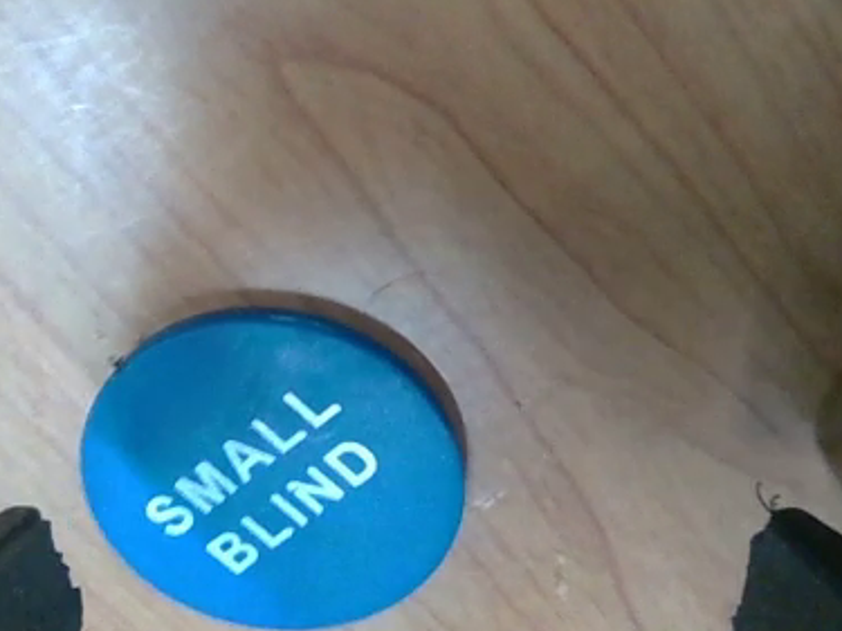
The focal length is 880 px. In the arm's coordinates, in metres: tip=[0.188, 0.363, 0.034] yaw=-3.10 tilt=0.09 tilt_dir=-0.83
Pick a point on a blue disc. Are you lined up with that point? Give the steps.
Blue disc: at (272, 468)
Going straight down, the gripper lands at: (409, 475)
Offset right in the picture: about -0.017 m
Offset up in the picture: about 0.001 m
Picture right, in the arm's axes = (cos(yaw), sin(yaw)) = (cos(-3.10), sin(-3.10)) = (-0.999, -0.042)
Picture up, in the arm's axes = (-sin(yaw), cos(yaw)) = (0.042, -0.999)
Move = offset right * picture right + offset up * picture up = -0.017 * (-0.999, -0.042) + 0.001 * (0.042, -0.999) = (0.017, 0.000) m
Goal = tip + move = (0.188, 0.363) + (0.017, 0.000) = (0.205, 0.363) m
Distance to move = sqrt(0.017^2 + 0.000^2) = 0.017 m
Lined up (within 0.02 m)? 0.017 < 0.02, so yes
